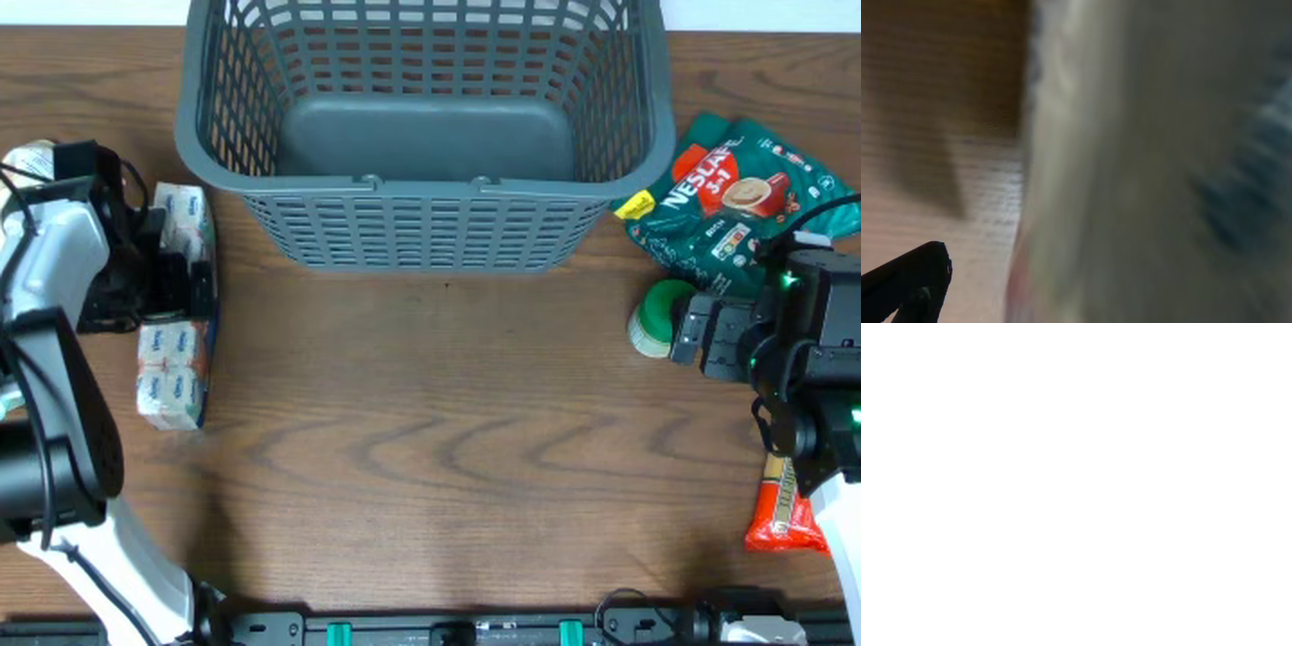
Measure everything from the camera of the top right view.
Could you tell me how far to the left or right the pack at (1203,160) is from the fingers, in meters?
It comes to 0.034 meters right.
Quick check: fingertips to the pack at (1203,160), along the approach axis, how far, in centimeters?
The pack at (1203,160): 1.7 centimeters.
